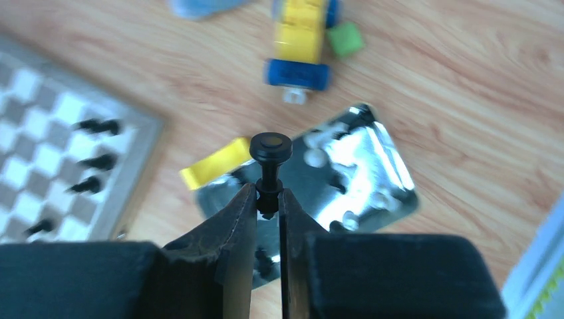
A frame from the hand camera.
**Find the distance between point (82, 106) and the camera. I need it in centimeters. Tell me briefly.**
Point (82, 106) is at a depth of 30.6 centimeters.

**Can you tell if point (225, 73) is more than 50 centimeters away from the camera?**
No

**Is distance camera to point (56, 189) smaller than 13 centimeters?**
No

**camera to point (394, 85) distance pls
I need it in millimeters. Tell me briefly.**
The z-distance from the camera to point (394, 85) is 297 millimeters.

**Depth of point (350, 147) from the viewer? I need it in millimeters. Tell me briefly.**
The range from the camera to point (350, 147) is 303 millimeters.

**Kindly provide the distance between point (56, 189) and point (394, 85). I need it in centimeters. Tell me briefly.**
Point (56, 189) and point (394, 85) sit about 38.5 centimeters from each other.

